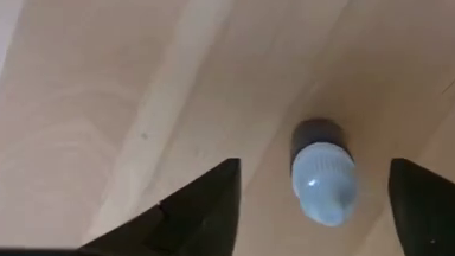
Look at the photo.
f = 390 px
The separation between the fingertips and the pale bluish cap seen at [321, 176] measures 1.4cm.
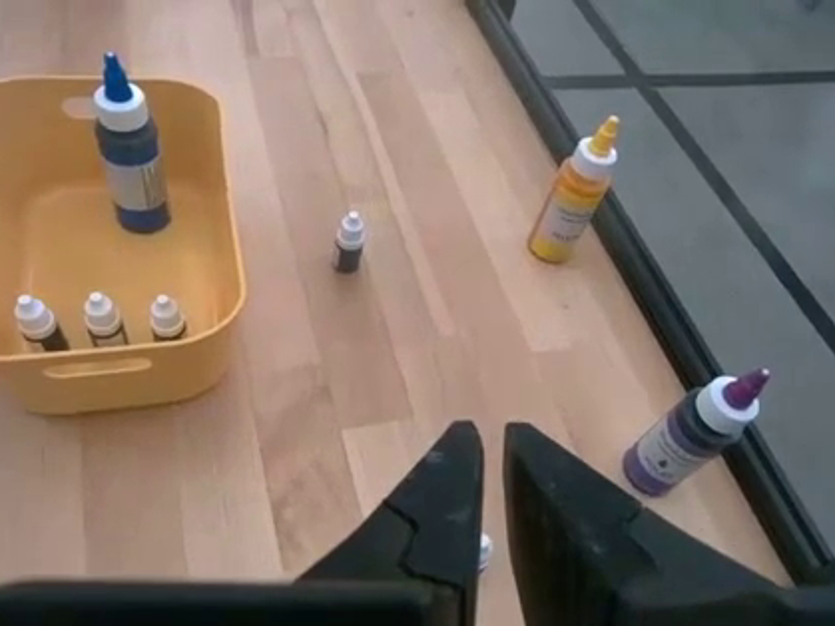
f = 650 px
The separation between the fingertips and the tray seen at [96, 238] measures 39.6cm.
